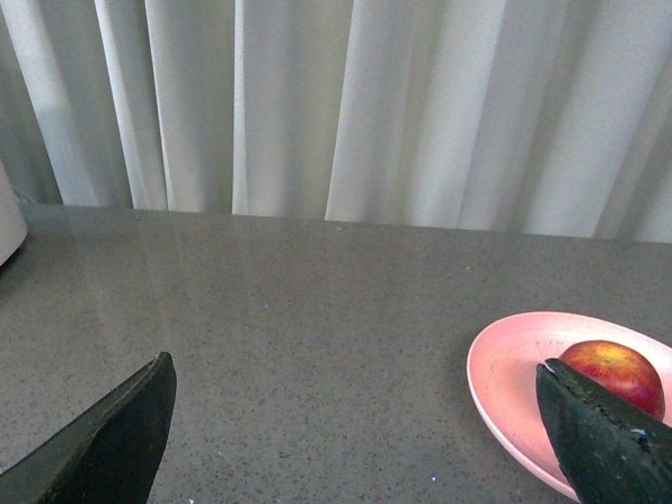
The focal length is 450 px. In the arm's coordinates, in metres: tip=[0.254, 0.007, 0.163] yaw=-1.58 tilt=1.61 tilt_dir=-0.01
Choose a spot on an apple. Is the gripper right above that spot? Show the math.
Apple: pixel (616, 373)
Going straight down, the gripper lands: below the picture
Error right in the picture: about 0.230 m
Error up in the picture: about 0.188 m
Picture right, in the arm's axes = (cos(yaw), sin(yaw)) = (cos(-1.58), sin(-1.58)) = (-0.009, -1.000)
Picture up, in the arm's axes = (-sin(yaw), cos(yaw)) = (1.000, -0.009)
Move = error right * picture right + error up * picture up = 0.230 * (-0.009, -1.000) + 0.188 * (1.000, -0.009) = (0.186, -0.232) m
Target = tip + move = (0.254, 0.007) + (0.186, -0.232) = (0.440, -0.225) m
Length of the move = sqrt(0.186^2 + (-0.232)^2) = 0.297 m
Lined up (within 0.02 m)? 0.297 >= 0.02, so no
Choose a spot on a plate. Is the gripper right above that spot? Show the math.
Plate: pixel (509, 385)
Going straight down, the gripper lands: below the picture
Error right in the picture: about 0.184 m
Error up in the picture: about 0.244 m
Picture right, in the arm's axes = (cos(yaw), sin(yaw)) = (cos(-1.58), sin(-1.58)) = (-0.009, -1.000)
Picture up, in the arm's axes = (-sin(yaw), cos(yaw)) = (1.000, -0.009)
Move = error right * picture right + error up * picture up = 0.184 * (-0.009, -1.000) + 0.244 * (1.000, -0.009) = (0.242, -0.186) m
Target = tip + move = (0.254, 0.007) + (0.242, -0.186) = (0.496, -0.179) m
Length of the move = sqrt(0.242^2 + (-0.186)^2) = 0.305 m
Lined up (within 0.02 m)? 0.305 >= 0.02, so no
